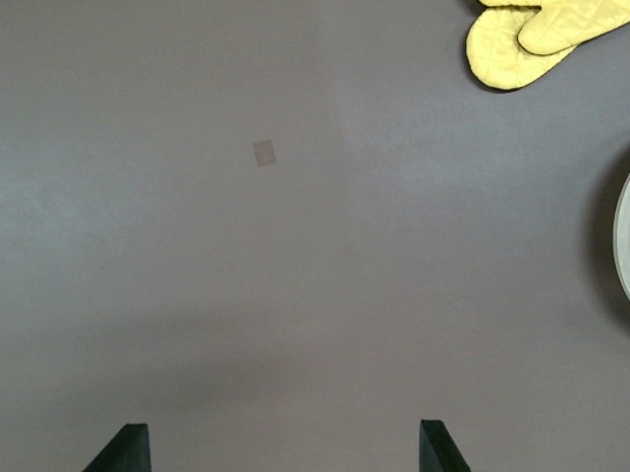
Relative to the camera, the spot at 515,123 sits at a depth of 22.1 inches.
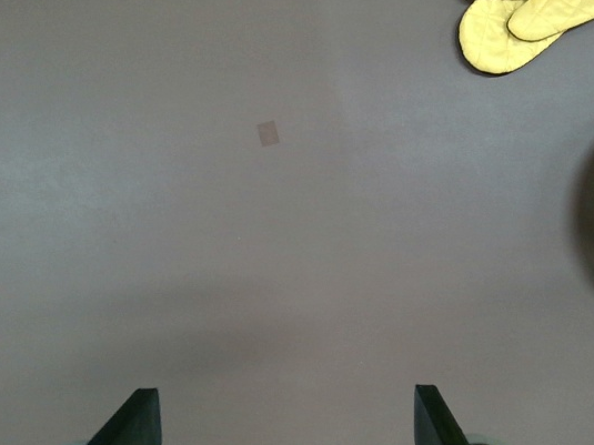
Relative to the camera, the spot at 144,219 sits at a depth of 22.9 inches.
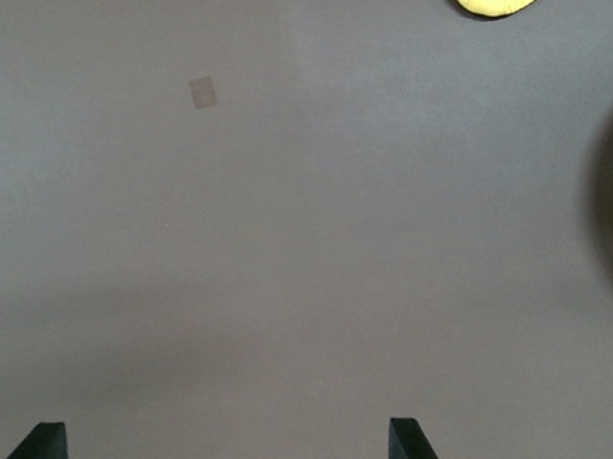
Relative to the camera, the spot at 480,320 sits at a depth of 23.4 inches.
